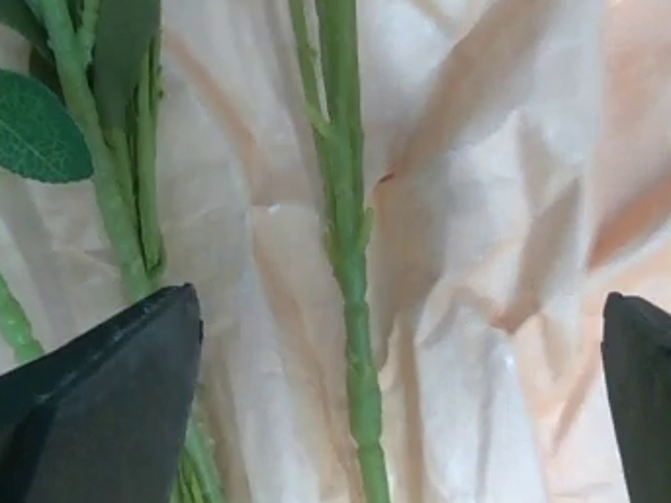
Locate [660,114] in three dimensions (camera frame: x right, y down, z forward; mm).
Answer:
(82, -34, 204)

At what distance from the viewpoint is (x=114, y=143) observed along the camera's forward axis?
0.17 m

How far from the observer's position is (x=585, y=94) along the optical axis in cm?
19.0

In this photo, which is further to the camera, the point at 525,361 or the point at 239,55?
the point at 525,361

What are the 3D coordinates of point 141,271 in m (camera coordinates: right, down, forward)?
(-0.040, 0.004, 0.183)

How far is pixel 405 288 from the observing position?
0.20 metres

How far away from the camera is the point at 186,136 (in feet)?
0.60

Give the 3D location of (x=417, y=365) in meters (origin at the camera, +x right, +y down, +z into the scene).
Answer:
(0.020, 0.027, 0.205)

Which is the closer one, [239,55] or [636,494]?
[636,494]

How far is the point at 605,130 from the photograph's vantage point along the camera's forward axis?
0.659ft

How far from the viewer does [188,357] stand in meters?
0.15

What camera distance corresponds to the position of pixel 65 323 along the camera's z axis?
0.612ft

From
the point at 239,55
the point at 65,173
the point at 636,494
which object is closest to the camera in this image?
the point at 636,494

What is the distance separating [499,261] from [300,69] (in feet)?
0.21

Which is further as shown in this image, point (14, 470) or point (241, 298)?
point (241, 298)

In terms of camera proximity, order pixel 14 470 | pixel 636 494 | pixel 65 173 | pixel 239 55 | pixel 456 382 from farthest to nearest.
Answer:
pixel 456 382 > pixel 239 55 > pixel 65 173 > pixel 636 494 > pixel 14 470

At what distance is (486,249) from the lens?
19.9cm

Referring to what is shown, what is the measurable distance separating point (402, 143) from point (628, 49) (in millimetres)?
63

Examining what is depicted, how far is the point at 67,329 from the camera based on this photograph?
18.7 cm

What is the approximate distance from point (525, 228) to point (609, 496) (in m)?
0.09

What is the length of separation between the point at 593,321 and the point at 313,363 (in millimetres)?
72

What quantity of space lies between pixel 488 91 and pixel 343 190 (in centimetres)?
4.1
